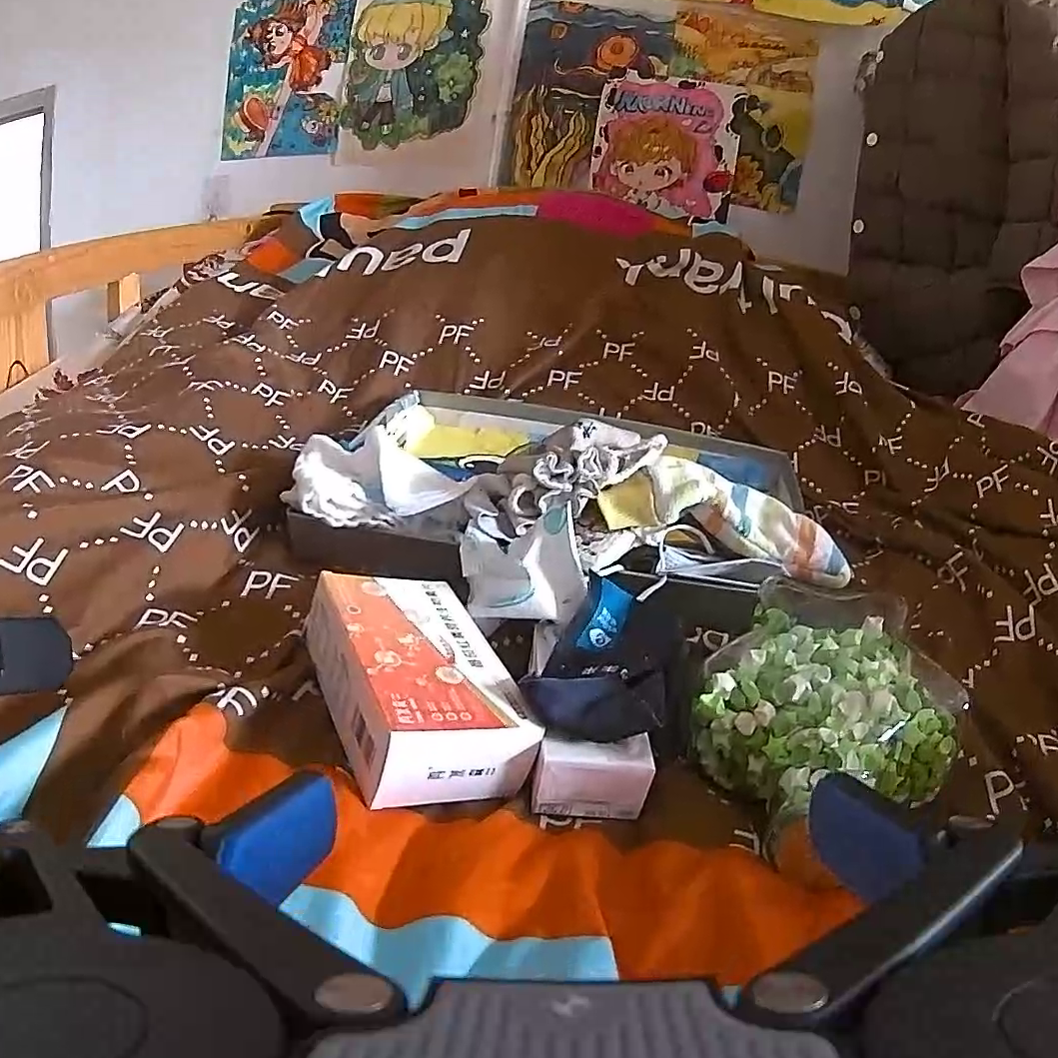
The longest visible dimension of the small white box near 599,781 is 0.05 meters.
